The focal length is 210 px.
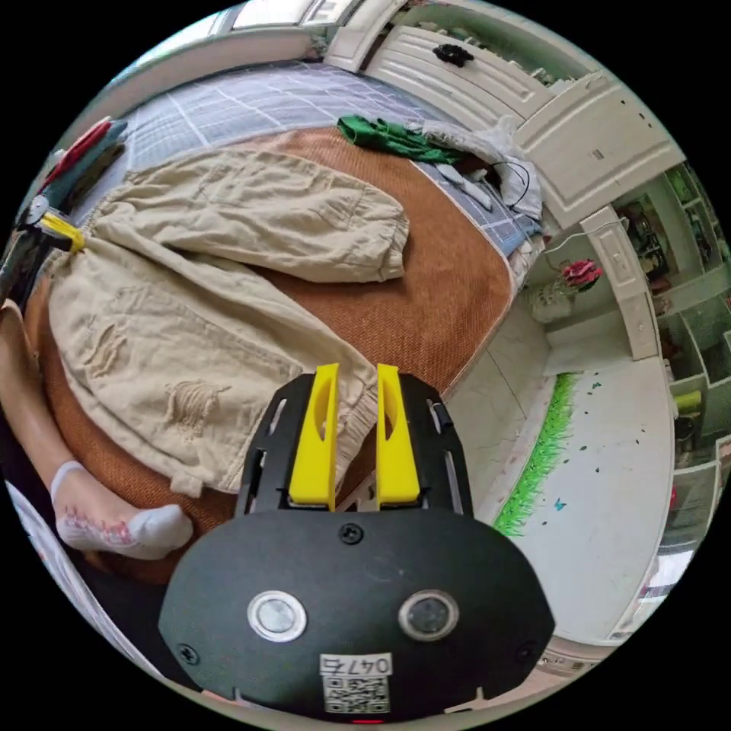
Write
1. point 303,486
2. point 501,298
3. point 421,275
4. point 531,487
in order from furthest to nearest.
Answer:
point 531,487, point 501,298, point 421,275, point 303,486

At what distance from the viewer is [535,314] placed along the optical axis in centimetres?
130.9

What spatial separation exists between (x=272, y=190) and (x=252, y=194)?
3.3 cm

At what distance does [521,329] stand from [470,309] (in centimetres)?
127.1

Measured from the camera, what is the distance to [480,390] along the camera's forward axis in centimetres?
99.9

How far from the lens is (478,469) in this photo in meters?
0.936

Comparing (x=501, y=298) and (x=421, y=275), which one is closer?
(x=421, y=275)

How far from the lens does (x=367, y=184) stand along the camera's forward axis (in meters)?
0.282

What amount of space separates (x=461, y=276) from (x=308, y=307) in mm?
279

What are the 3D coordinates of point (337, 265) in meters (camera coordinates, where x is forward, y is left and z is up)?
(0.231, 0.036, 0.126)

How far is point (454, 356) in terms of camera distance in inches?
12.02

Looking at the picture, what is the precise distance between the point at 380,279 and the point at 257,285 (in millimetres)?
151

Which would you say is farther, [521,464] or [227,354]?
[521,464]

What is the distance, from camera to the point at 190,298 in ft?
0.562

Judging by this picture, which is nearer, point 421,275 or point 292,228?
point 292,228

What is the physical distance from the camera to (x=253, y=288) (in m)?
0.193

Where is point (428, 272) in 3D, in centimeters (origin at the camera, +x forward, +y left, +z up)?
(31.4, -9.5, 16.0)

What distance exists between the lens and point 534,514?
0.691 meters

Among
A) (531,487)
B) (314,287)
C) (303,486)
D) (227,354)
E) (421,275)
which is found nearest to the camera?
(303,486)

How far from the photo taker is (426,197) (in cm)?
36.4

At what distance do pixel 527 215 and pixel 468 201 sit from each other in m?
0.373

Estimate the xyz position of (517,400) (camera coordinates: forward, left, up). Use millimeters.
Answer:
(1115, -905, -166)
